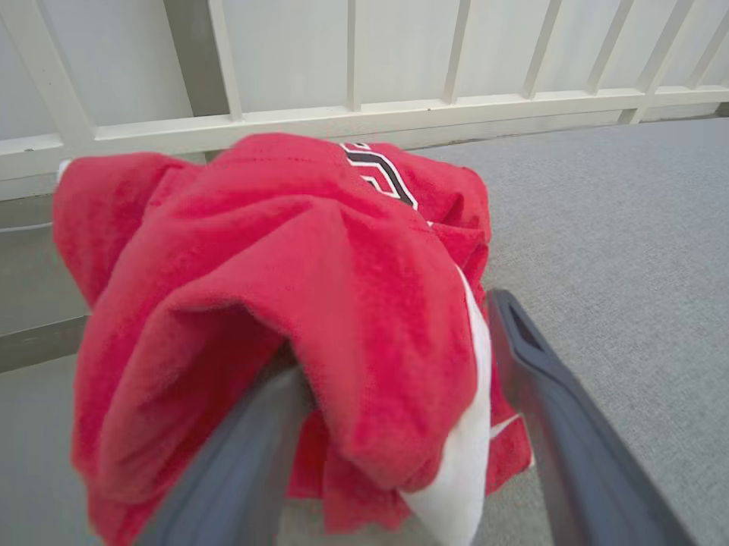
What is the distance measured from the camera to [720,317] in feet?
0.65

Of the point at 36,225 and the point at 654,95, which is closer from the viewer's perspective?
the point at 36,225

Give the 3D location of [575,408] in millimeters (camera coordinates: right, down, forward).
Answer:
(40, 26, 67)

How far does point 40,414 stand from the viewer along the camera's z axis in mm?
486

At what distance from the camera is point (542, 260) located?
8.66 inches

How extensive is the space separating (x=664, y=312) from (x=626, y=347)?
42 millimetres

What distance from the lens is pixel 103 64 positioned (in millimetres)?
574

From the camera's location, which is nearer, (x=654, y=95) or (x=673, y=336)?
(x=673, y=336)

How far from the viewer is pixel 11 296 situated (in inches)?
20.38

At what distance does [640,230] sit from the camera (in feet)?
0.81

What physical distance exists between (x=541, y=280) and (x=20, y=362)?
0.66 metres

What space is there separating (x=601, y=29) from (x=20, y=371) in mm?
1210

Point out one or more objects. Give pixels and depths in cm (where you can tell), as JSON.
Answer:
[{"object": "seat", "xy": [673, 265], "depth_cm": 22.4}, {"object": "red-and-white clothing", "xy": [279, 302]}]

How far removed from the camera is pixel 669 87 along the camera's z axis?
0.91m

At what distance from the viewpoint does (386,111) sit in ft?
2.14

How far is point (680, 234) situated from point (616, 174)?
0.07m

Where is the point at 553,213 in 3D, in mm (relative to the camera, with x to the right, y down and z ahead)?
(134, -42, 251)

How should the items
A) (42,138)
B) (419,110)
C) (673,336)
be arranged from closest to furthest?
(673,336)
(42,138)
(419,110)
